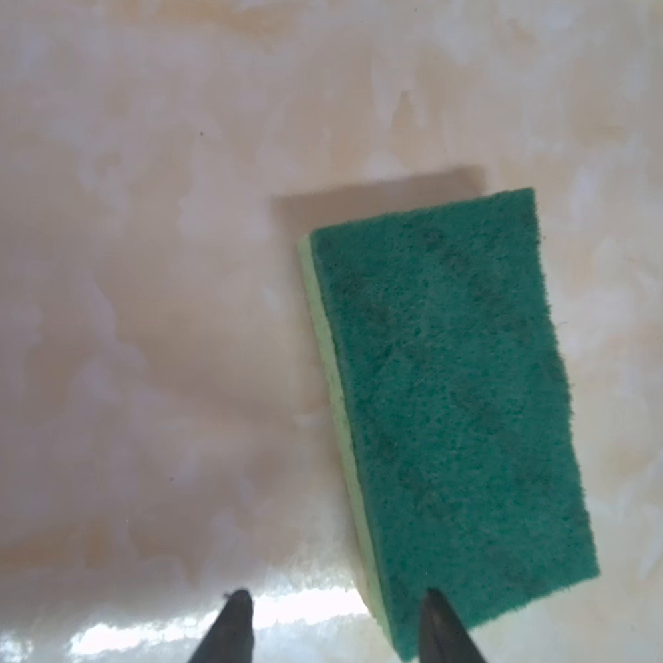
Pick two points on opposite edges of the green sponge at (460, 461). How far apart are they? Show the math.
Actual span ≈ 11.2 cm
Edge pixels: (414, 211), (490, 618)
Span in the image = sqrt((490 - 414)^2 + (618 - 211)^2) = 414 px
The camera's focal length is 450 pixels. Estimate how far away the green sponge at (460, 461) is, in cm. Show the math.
Depth = focal length * actual span / span in the image = 450 * 11.2 / 414 = 12.2 cm
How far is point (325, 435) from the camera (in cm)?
13.9
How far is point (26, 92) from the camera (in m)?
0.117
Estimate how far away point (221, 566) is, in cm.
13.0
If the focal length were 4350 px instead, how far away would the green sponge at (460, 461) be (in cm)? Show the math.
Depth = focal length * actual span / span in the image = 4350 * 11.2 / 414 = 117.7 cm
